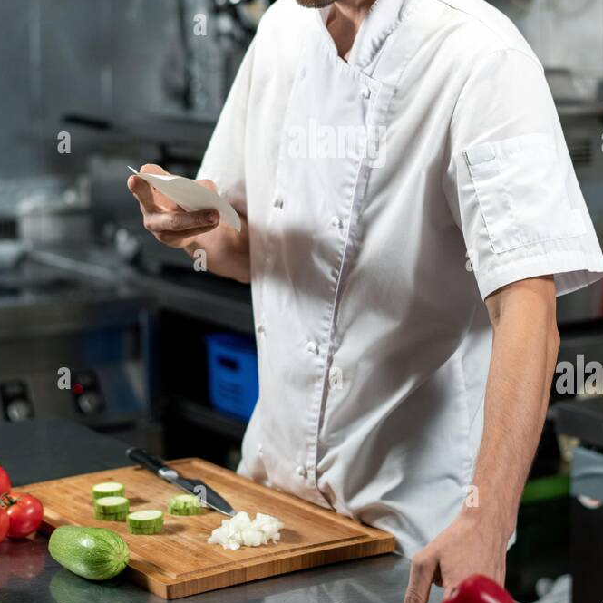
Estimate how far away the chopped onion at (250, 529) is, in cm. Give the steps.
Edge pixels: (208, 537), (282, 525)
Physical size: about 8.4 cm
Size in the image = sqrt((282 - 208)^2 + (537 - 525)^2) = 75 px
Focal length: about 1440 px
Distance = focal length * physical size / size in the image = 1440 * 8.4 / 75 = 161.3 cm
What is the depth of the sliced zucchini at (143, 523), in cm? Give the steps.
Edge pixels: (126, 522), (164, 522)
Physical size: about 4.3 cm
Size in the image = 164 - 126 = 38 px
Distance = focal length * physical size / size in the image = 1440 * 4.3 / 38 = 162.9 cm
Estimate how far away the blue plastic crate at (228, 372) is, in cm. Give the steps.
Edge pixels: (230, 334), (234, 418)
Physical size: about 20.5 cm
Size in the image = sqrt((234 - 230)^2 + (418 - 334)^2) = 84 px
Distance = focal length * physical size / size in the image = 1440 * 20.5 / 84 = 351.4 cm
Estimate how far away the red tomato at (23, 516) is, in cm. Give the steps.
Edge pixels: (22, 492), (22, 539)
Physical size: about 5.5 cm
Size in the image = 539 - 492 = 47 px
Distance = focal length * physical size / size in the image = 1440 * 5.5 / 47 = 168.5 cm
